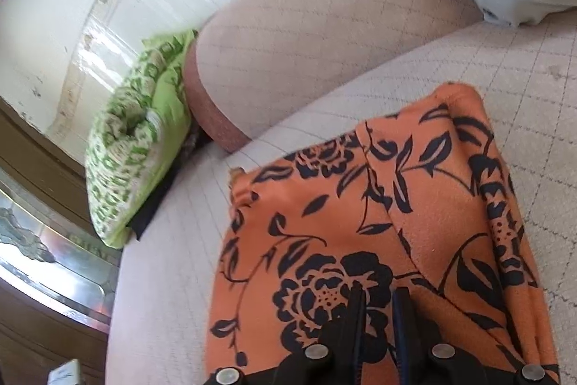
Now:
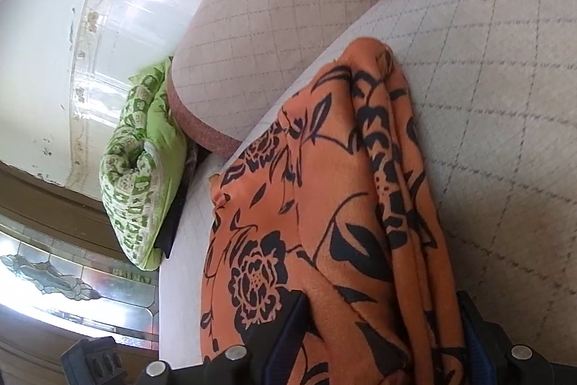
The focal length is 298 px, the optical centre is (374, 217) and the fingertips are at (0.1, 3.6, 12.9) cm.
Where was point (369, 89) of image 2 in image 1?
[486, 140]
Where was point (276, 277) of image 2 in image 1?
[369, 299]
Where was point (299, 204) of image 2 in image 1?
[407, 231]
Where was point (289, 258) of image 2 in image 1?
[399, 284]
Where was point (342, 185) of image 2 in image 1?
[467, 223]
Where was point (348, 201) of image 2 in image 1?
[473, 239]
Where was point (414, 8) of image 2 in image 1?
[483, 63]
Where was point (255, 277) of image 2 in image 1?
[327, 294]
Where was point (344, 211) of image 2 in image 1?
[470, 248]
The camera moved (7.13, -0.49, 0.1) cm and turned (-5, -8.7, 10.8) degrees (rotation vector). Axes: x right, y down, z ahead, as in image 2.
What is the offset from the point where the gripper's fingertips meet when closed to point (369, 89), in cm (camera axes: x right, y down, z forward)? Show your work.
Same point in image 1: (486, 140)
Lens distortion: small
Without the rotation = (486, 140) rotated by (5, 8.7, -10.8) degrees = (524, 79)
Shift in x = 524 - 369 = 155 px
Pixels from centre = 524 - 374 = 150 px
Depth = (focal length * move right - pixels from centre * move ahead) / shift = (298 * 7.13 - 150 * 0.1) / 155 = (2124.74 - 15) / 155 = 2109.74 / 155 = 13.6 cm
Right of the camera ~ -0.3 cm
Down from the camera ~ -6.2 cm
Offset = (right, down, depth) - fingertips = (-0.3, -6.2, 13.6) - (0.1, 3.6, 12.9) = (-0.4, -9.8, 0.7) cm
Would closing now pinch that exact spot? no
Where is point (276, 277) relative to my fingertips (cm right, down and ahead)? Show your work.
Same point in image 1: (369, 299)
Lens distortion: small
Without the rotation = (369, 299) rotated by (5, 8.7, -10.8) degrees = (427, 268)
Shift in x = 427 - 276 = 151 px
Pixels from centre = 427 - 374 = 53 px
Depth = (focal length * move right - pixels from centre * move ahead) / shift = (298 * 7.13 - 53 * 0.1) / 151 = (2124.74 - 5.3) / 151 = 2119.44 / 151 = 14.0 cm
Right of the camera ~ -4.9 cm
Down from the camera ~ 2.9 cm
Offset = (right, down, depth) - fingertips = (-4.9, 2.9, 14.0) - (0.1, 3.6, 12.9) = (-5.0, -0.7, 1.1) cm
Would closing now pinch that exact spot? maybe
